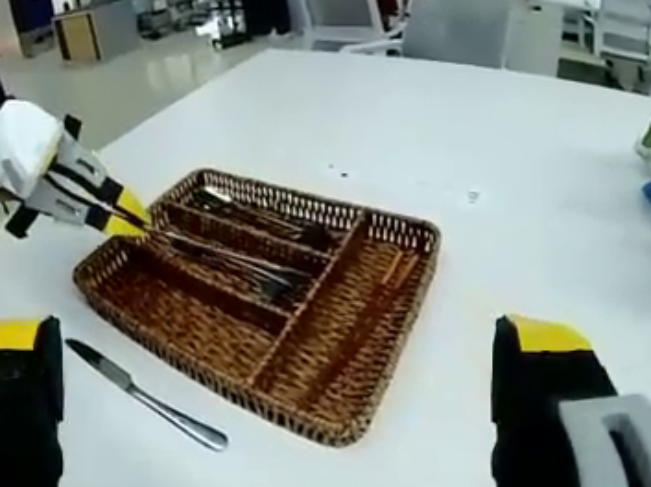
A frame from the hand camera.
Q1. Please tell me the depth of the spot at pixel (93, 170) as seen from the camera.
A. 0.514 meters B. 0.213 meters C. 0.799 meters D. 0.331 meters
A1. D

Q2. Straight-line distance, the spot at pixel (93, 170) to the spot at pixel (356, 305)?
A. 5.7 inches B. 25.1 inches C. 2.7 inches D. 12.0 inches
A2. D

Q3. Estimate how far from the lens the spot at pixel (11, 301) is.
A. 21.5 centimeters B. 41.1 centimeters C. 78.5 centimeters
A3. B

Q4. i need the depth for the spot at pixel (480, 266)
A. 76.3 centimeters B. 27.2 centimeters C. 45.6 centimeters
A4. C

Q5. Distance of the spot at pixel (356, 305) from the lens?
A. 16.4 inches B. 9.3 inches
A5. A

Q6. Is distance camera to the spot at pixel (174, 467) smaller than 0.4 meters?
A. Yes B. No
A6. A

